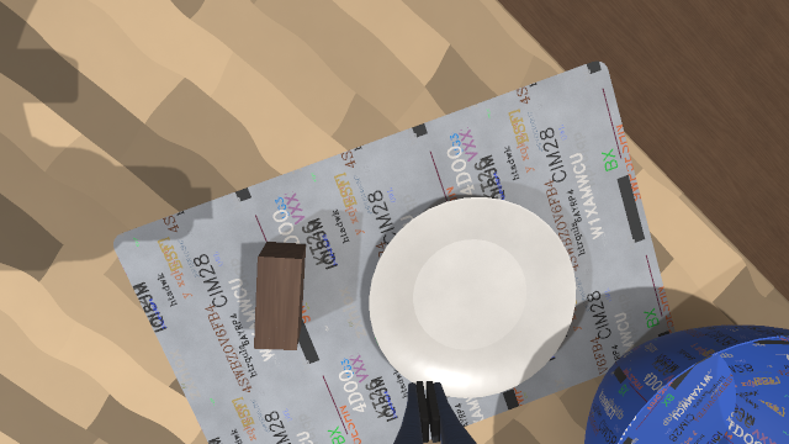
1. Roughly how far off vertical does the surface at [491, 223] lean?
69 degrees
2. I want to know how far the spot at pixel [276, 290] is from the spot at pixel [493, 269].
18.2 cm
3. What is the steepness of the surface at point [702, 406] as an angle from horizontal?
0 degrees
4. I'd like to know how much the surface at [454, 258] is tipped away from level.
0 degrees
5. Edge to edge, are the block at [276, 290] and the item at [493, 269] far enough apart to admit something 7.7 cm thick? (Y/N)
N
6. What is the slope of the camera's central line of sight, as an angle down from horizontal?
78 degrees
